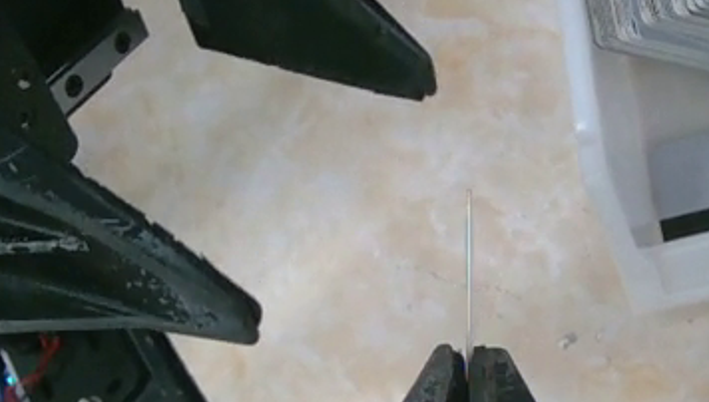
**Question:** Pixel 230,114 and pixel 548,361: distance (cm)? Just the number.
**Answer:** 24.9

**Question:** Is pixel 281,6 nearer than 40 centimeters to the camera or not?
**Answer:** yes

**Question:** Tell me which of pixel 303,114 and pixel 552,251 is more distant from the lens.
**Answer:** pixel 303,114

